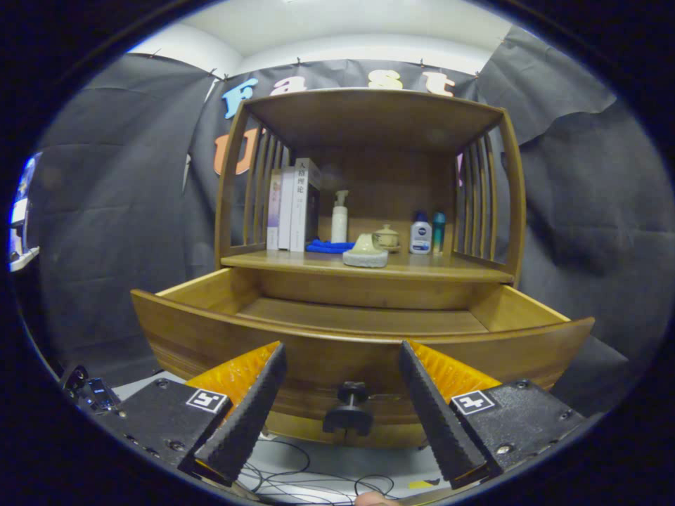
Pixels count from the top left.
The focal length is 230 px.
Q1. What's the depth of point [285, 222] in this frame?
A1. 55.5 centimetres

Q2. As seen in the photo, which lies farther from the camera: point [505, 207] or point [458, 186]?
A2. point [505, 207]

Q3. quick q: point [242, 262] under 60 centimetres from the cam?
A3. yes

Q4. What is the distance between point [423, 310] and point [310, 119], measured point to point?
A4. 57.0 centimetres

Q5. Which is farther out, point [423, 310] or point [253, 392]?
A5. point [423, 310]

